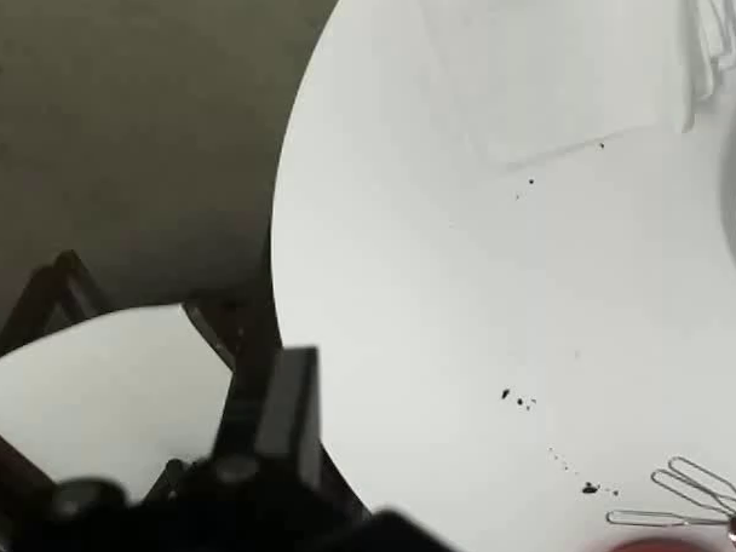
Depth to the round white counter at column 441, row 291, please. In inches, please.
28.0 in from the camera.

Is the camera more than 60 in away from pixel column 544, row 464? (Y/N)
N

How much distance separates the camera from pixel column 472, row 4 (inches)?
22.5 in, roughly.

Give me the depth of pixel column 229, row 211. In inches, please.
Maybe 62.4 in.

I'd like the distance from the camera to pixel column 38, row 539. In inches, please.
It's roughly 3.9 in from the lens.

How much distance lies between pixel column 229, row 211 and the round white counter at column 441, row 291, point to point (inches)?
roughly 36.8 in

